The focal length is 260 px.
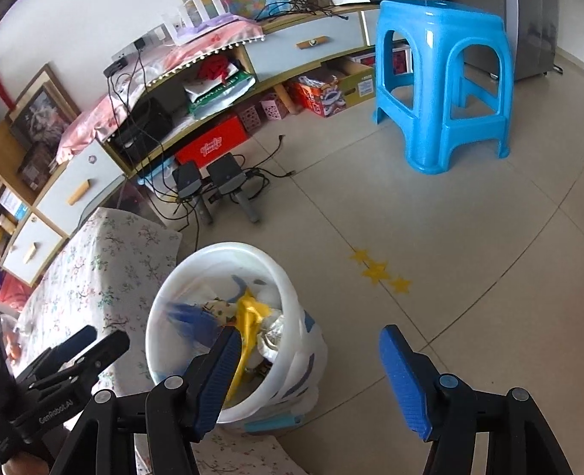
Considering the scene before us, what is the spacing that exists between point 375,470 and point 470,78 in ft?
5.222

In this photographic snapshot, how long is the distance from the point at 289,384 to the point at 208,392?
0.641 feet

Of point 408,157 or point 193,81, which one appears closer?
point 408,157

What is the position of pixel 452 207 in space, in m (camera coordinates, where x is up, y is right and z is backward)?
(0.085, 0.404, -0.576)

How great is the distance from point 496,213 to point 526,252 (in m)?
0.131

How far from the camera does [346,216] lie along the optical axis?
2.148 feet

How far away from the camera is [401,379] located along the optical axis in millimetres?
78

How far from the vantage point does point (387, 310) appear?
1.617 ft

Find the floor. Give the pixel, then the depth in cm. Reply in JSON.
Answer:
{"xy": [459, 236], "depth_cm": 52.9}

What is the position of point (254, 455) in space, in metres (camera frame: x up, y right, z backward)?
(-0.307, -0.061, -0.277)

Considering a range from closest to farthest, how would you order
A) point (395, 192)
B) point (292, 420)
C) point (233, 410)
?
point (233, 410)
point (292, 420)
point (395, 192)

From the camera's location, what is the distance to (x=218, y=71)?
0.801 metres

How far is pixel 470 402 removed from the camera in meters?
0.054

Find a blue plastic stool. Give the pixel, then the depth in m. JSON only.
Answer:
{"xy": [442, 78], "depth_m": 0.456}

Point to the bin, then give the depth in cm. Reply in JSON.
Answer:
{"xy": [297, 304], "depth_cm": 22.2}

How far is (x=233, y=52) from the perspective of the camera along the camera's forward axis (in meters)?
0.769

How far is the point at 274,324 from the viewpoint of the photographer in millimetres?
266

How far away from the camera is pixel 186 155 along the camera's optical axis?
3.037 ft

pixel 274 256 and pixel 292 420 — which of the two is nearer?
pixel 292 420

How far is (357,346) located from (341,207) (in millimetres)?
352
